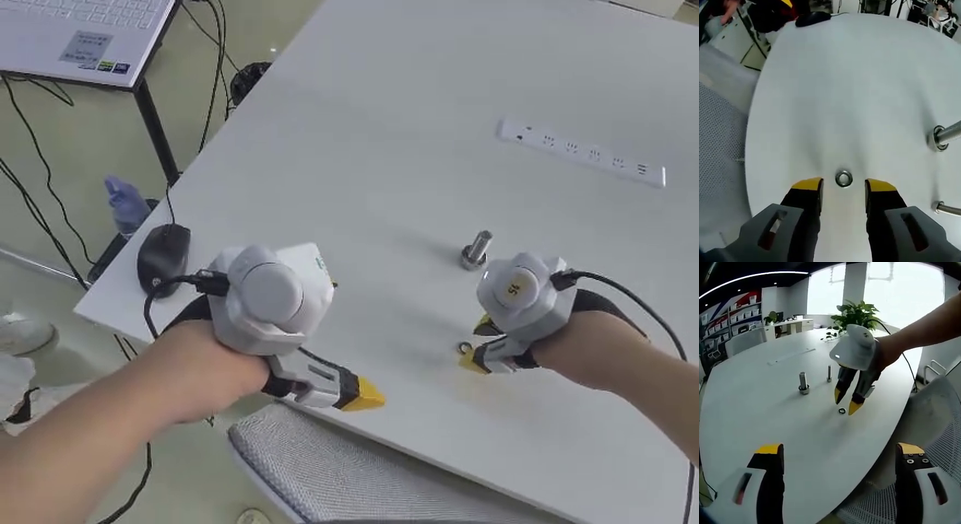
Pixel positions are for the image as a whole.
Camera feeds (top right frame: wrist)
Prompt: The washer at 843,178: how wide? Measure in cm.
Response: 1.9 centimetres.

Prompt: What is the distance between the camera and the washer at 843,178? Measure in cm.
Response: 12.4 centimetres.

